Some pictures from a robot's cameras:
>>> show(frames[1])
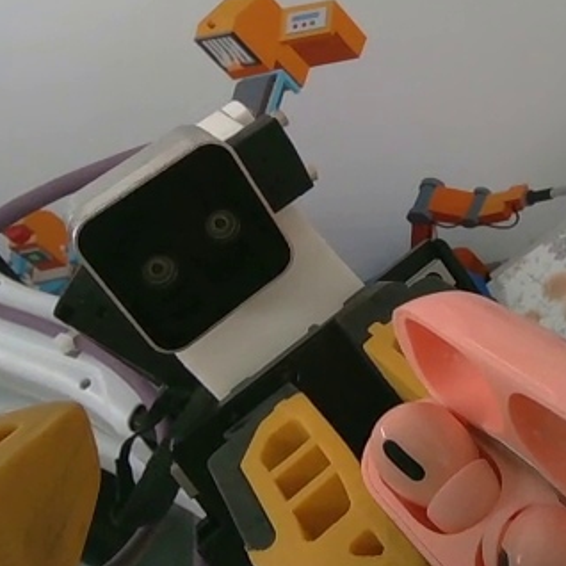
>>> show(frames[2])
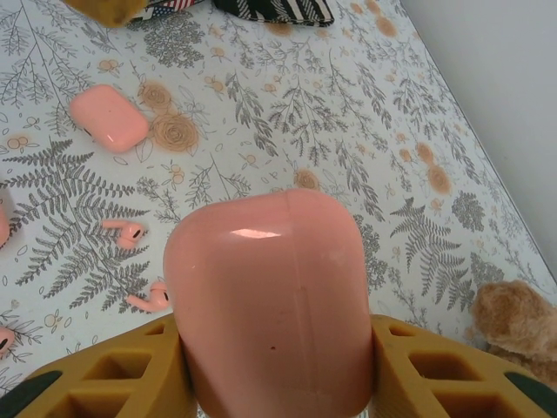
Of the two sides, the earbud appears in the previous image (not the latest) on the right.
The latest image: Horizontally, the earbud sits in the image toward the left.
